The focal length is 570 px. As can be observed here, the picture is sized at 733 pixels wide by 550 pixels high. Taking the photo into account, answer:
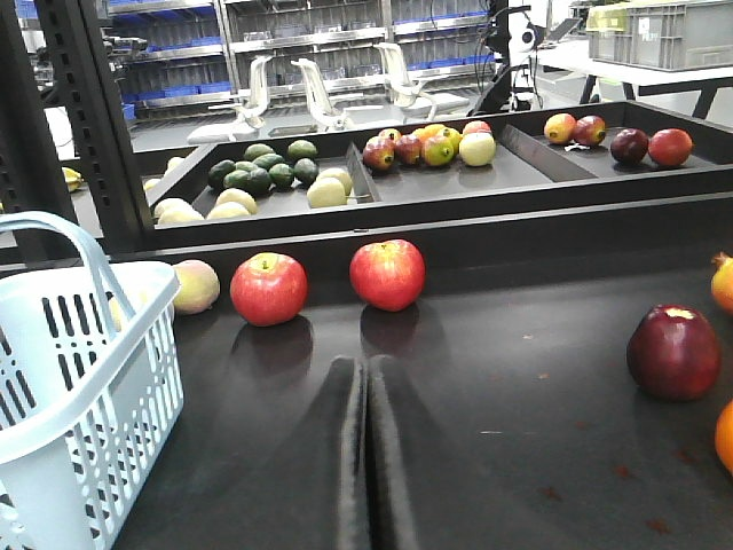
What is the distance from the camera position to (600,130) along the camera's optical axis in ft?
4.506

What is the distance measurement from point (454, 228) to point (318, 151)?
0.860 m

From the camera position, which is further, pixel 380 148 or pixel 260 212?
pixel 380 148

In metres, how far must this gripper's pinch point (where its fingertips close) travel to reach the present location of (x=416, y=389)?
0.477

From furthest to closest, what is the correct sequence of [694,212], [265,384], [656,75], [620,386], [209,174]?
[656,75], [209,174], [694,212], [265,384], [620,386]

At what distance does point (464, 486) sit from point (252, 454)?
486 mm

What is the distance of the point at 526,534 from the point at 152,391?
493mm

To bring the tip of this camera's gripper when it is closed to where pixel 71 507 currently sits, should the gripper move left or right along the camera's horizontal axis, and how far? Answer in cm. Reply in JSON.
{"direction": "left", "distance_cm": 19.3}

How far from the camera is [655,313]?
0.519m

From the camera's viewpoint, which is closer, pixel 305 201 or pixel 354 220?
pixel 354 220

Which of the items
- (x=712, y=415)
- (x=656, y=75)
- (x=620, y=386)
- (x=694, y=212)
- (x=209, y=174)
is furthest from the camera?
(x=656, y=75)

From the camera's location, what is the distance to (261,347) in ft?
2.281

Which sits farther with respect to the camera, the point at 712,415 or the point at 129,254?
the point at 129,254

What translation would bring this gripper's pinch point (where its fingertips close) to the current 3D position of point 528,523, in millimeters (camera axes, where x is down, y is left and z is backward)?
(0, -18, 56)

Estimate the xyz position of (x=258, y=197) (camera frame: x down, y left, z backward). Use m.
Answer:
(-0.140, 0.241, -1.297)

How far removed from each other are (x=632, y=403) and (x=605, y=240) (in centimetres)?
36.1

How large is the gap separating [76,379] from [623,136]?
43.91 inches

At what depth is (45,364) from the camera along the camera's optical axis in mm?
592

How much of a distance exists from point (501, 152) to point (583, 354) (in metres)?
0.933

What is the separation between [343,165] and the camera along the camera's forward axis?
1.522 meters

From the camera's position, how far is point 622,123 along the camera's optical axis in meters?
1.572

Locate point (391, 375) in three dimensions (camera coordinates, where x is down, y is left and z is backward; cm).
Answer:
(2.2, -0.5, -10.6)

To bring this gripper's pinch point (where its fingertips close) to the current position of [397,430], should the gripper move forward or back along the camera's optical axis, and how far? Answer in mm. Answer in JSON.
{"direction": "back", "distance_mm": 34}

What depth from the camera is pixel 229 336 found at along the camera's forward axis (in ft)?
2.394

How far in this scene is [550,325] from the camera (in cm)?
67.0

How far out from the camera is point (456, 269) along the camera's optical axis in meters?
0.845

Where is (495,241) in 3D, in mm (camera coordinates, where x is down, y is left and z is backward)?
(-26, -193, -831)
